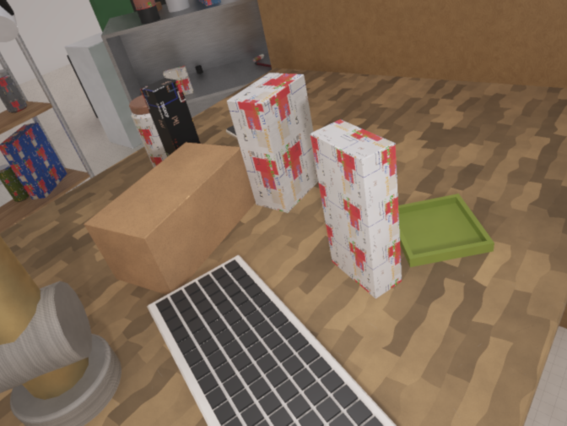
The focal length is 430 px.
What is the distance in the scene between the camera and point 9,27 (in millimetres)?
686

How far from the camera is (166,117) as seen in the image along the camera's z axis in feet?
2.18

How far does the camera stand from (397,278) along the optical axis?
49.1cm

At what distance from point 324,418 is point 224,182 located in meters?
0.34

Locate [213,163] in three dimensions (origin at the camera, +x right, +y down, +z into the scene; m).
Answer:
(-0.097, -0.069, 0.606)

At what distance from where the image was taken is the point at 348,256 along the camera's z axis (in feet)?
1.62

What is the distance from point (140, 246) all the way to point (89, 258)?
0.632 feet

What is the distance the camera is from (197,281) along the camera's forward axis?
545 mm

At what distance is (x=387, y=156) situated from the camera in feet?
1.30

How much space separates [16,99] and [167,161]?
116.0cm

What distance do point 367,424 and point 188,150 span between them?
0.45 m

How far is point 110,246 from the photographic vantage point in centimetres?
54.7

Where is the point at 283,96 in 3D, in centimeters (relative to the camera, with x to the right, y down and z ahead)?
(-0.1, -15.5, 57.8)

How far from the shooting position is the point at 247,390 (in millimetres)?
411
